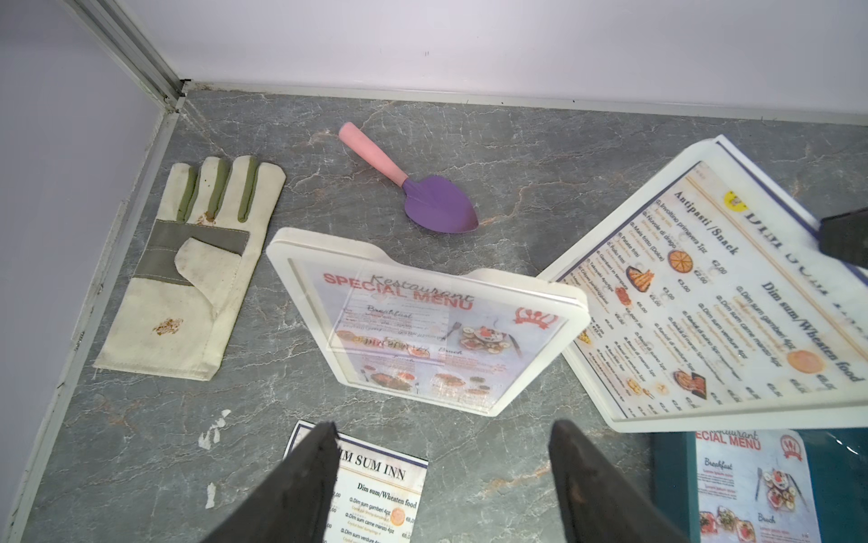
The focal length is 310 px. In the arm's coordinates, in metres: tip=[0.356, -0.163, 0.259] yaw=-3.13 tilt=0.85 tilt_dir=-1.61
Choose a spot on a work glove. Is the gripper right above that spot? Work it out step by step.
Work glove: at (196, 262)
Where the gripper would land: (424, 410)
Gap right in the picture ≈ -0.271 m
Gap up in the picture ≈ 0.152 m
Picture right, in the arm's axes = (cos(yaw), sin(yaw)) = (cos(-3.13), sin(-3.13)) = (-1.000, -0.012)
Picture up, in the arm's axes = (-sin(yaw), cos(yaw)) = (0.012, -1.000)
Move = gap right * picture right + gap up * picture up = -0.271 * (-1.000, -0.012) + 0.152 * (0.012, -1.000) = (0.273, -0.149) m
Target = tip + move = (0.356, -0.163) + (0.273, -0.149) = (0.629, -0.312) m
Length of the move = sqrt(0.273^2 + (-0.149)^2) = 0.311 m
Lined up (within 0.02 m)? 0.311 >= 0.02, so no
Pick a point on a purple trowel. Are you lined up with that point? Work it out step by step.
Purple trowel: at (423, 192)
Where the gripper would land: (424, 410)
Gap right in the picture ≈ -0.004 m
Gap up in the picture ≈ 0.245 m
Picture right, in the arm's axes = (cos(yaw), sin(yaw)) = (cos(-3.13), sin(-3.13)) = (-1.000, -0.012)
Picture up, in the arm's axes = (-sin(yaw), cos(yaw)) = (0.012, -1.000)
Move = gap right * picture right + gap up * picture up = -0.004 * (-1.000, -0.012) + 0.245 * (0.012, -1.000) = (0.007, -0.245) m
Target = tip + move = (0.356, -0.163) + (0.007, -0.245) = (0.363, -0.408) m
Length of the move = sqrt(0.007^2 + (-0.245)^2) = 0.245 m
Lined up (within 0.02 m)? 0.245 >= 0.02, so no
